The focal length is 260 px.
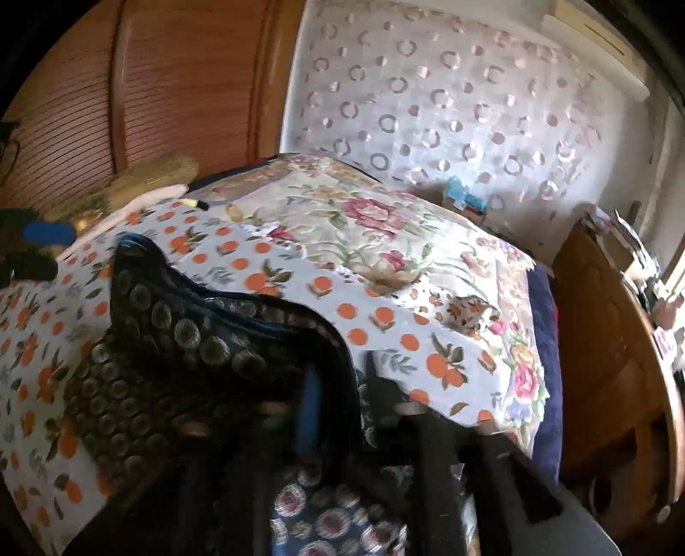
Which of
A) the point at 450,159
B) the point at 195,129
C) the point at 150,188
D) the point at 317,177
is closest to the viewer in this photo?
the point at 150,188

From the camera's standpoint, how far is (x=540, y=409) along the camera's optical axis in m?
0.531

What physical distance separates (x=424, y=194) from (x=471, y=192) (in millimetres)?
345

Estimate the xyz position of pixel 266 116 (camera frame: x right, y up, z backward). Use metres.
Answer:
(-0.372, 0.869, -1.061)

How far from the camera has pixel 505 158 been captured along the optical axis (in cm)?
133.9

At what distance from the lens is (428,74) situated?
1.212 m

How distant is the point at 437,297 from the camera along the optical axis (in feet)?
2.449

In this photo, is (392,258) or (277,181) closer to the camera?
(392,258)

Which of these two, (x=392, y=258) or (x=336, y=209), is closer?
(x=392, y=258)

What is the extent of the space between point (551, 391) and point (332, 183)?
1.191m

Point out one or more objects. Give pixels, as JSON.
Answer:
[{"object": "wooden panel", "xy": [171, 86]}, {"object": "garment", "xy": [180, 355]}]

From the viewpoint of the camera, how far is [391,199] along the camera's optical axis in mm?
1171

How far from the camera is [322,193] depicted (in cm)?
106.3

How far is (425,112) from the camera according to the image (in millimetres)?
1402

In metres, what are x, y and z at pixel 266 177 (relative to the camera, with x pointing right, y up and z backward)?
(-0.320, 0.490, -1.029)

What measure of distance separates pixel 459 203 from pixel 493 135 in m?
0.551

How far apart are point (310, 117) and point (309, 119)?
0.076 ft

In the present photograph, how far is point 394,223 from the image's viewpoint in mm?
1015
